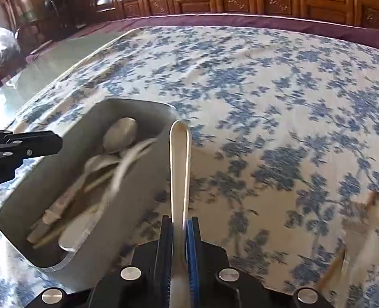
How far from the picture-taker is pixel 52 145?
20.2cm

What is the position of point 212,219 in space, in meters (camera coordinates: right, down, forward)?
(0.021, 0.059, 0.224)

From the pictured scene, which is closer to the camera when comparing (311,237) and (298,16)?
(311,237)

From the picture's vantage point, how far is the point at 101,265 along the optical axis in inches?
7.42

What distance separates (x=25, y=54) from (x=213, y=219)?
72.73 inches

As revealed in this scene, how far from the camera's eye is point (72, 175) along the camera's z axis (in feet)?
0.94

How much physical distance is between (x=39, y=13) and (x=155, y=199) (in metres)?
1.96

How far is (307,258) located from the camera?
0.589 feet

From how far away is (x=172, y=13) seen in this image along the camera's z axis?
1.32 m

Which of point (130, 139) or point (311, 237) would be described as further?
point (130, 139)

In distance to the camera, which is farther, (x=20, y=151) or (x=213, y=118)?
(x=213, y=118)

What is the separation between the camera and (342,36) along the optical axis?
776mm

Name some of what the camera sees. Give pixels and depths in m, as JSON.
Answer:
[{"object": "tablecloth", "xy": [304, 91], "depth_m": 0.345}, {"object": "tray", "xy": [115, 243], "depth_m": 0.202}]

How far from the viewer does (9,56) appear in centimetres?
140.4

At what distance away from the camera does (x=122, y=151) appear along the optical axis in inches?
11.37

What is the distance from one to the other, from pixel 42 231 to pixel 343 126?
38.3 cm

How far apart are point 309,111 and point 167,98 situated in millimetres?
211

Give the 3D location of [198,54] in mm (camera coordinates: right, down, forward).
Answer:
(20, -209, 499)
